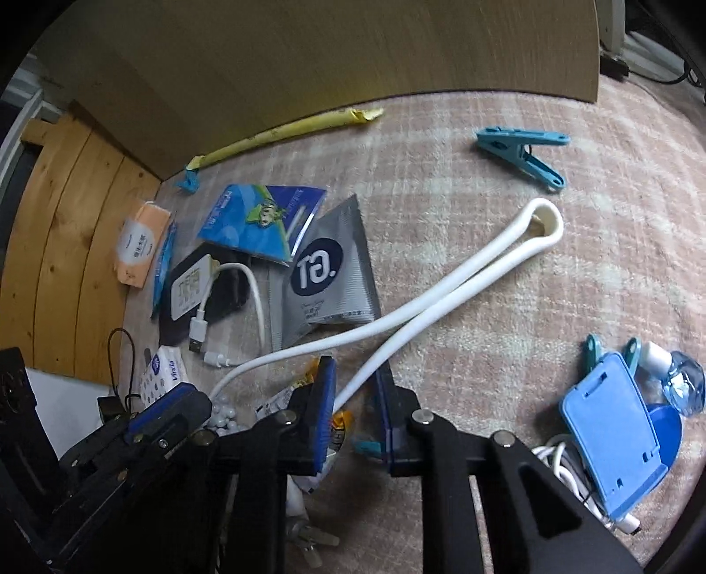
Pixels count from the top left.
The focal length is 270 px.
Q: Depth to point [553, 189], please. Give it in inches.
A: roughly 4.1 inches
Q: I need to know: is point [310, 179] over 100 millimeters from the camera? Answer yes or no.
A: yes
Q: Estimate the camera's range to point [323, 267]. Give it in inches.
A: roughly 5.9 inches
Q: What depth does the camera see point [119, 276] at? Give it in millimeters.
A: roughly 253 millimeters
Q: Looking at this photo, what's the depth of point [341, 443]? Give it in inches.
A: roughly 4.9 inches
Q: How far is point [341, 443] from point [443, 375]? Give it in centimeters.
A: roughly 6.2 centimeters
